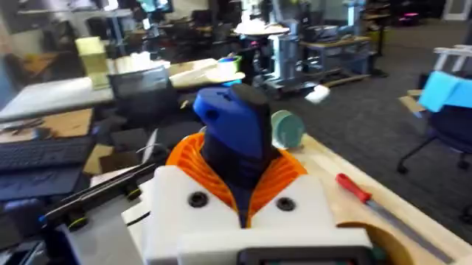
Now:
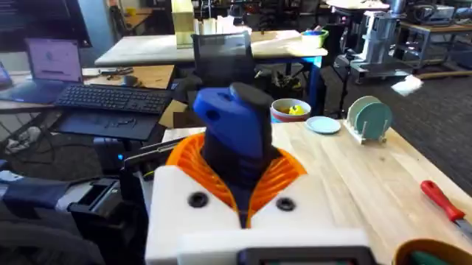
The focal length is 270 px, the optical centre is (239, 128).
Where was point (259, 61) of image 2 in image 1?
[182, 92]
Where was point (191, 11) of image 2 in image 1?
[101, 51]
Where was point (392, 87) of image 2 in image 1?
[305, 97]
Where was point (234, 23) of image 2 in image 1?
[151, 59]
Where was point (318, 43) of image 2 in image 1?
[235, 68]
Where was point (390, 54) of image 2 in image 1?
[298, 69]
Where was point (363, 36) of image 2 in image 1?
[273, 57]
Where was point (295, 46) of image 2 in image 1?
[213, 73]
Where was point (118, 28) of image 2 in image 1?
[17, 77]
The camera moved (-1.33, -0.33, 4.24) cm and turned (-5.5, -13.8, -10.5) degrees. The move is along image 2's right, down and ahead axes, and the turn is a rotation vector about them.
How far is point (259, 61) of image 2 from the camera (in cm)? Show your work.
Match in image 1: (182, 92)
Lens distortion: small
Without the rotation = (182, 92) rotated by (5.5, 13.8, 10.5) degrees = (257, 62)
Shift in x = 257 - 259 = -2 px, too small to triangulate
Depth by eye ≈ 230.3 cm
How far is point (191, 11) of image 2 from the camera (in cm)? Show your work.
Match in image 1: (101, 51)
Lens distortion: small
Without the rotation = (101, 51) rotated by (5.5, 13.8, 10.5) degrees = (189, 12)
Shift in x = 189 - 191 = -2 px, too small to triangulate
Depth by eye ≈ 240.0 cm
